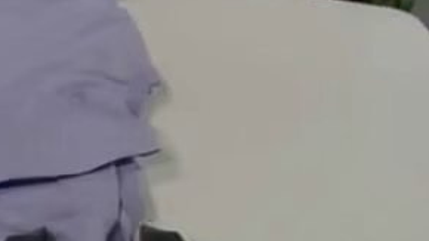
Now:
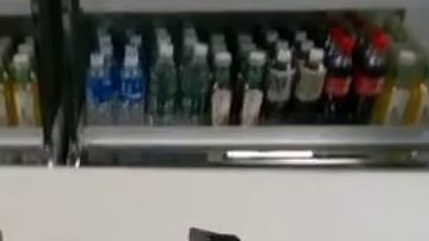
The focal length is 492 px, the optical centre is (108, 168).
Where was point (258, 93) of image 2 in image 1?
hidden
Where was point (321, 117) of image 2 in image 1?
hidden
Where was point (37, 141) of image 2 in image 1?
hidden
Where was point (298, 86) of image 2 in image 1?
out of view
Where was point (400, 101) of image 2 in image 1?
hidden
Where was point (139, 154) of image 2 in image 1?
hidden
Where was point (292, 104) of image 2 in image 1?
hidden
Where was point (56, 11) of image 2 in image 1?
out of view
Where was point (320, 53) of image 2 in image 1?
out of view
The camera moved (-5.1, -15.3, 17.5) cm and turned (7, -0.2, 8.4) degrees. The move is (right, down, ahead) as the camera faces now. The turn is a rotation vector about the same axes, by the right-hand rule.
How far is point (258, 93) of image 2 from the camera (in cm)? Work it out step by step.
Same point in image 1: hidden, so can't triangulate
Estimated depth: about 118.6 cm
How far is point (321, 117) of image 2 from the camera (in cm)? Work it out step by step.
Same point in image 1: hidden, so can't triangulate
Estimated depth: about 121.6 cm
